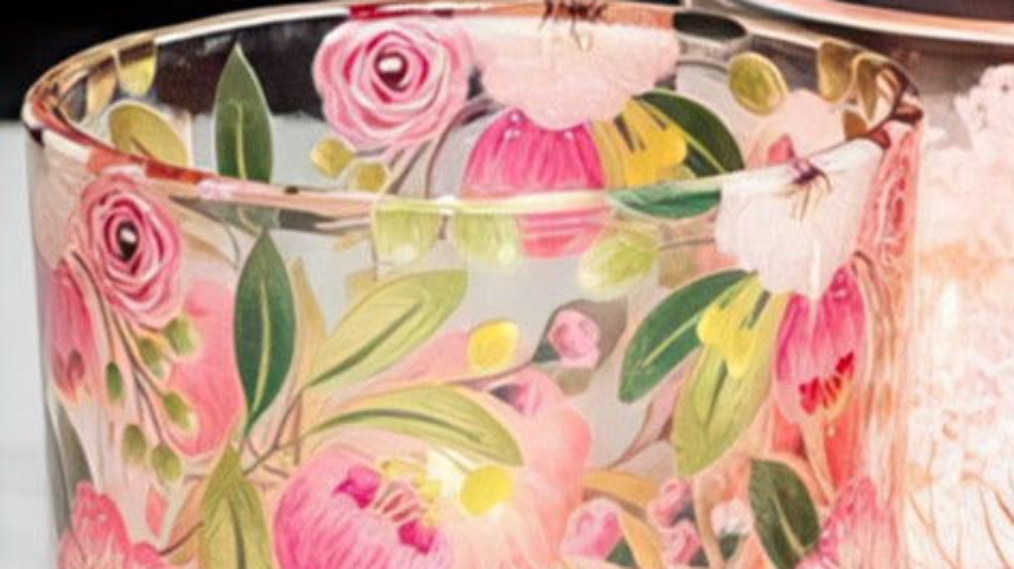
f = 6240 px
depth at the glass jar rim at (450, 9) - 59.6 cm
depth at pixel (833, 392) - 55.3 cm
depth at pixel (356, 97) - 59.5 cm
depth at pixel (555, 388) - 54.0 cm
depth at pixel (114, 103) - 57.2 cm
